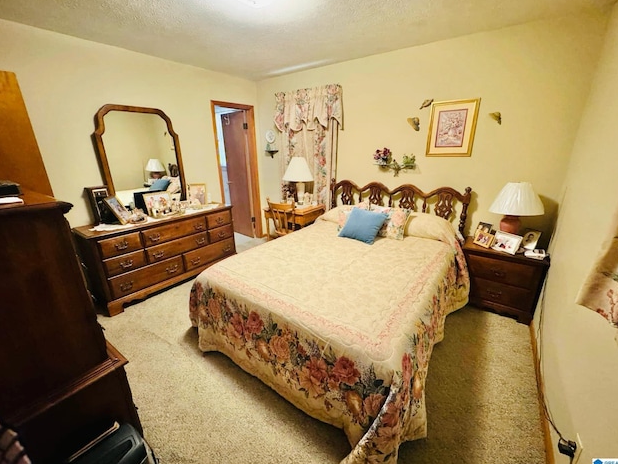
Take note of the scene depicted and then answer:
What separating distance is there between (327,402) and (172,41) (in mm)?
3132

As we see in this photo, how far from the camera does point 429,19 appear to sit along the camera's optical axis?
6.48ft

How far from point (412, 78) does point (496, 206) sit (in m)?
1.53

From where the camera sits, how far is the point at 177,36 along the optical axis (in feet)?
7.30

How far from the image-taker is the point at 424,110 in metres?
2.61

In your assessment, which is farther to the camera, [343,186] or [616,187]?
[343,186]

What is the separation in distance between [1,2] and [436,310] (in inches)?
139

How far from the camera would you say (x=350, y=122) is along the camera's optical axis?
10.2 ft

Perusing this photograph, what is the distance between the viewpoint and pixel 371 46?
2516mm

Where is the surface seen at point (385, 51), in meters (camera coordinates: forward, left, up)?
(2.65, -0.80, 1.89)

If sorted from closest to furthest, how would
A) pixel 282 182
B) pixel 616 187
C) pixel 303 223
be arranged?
1. pixel 616 187
2. pixel 303 223
3. pixel 282 182

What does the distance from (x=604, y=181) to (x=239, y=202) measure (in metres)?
4.20

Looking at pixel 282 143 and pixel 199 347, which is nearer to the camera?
pixel 199 347

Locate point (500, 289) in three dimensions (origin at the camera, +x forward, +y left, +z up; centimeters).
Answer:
(222, -169, -51)

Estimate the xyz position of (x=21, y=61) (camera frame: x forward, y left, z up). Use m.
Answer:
(2.01, 2.27, 1.35)

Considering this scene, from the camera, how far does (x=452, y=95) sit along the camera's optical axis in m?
2.46

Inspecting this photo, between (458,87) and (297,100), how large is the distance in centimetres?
189

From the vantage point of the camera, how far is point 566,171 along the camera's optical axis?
6.98 ft

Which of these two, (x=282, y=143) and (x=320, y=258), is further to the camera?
(x=282, y=143)

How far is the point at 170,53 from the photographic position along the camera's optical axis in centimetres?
264

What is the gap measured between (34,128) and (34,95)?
26 cm

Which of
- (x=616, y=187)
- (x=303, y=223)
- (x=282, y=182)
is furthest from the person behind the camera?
(x=282, y=182)

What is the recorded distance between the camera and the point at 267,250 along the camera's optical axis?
2200 mm
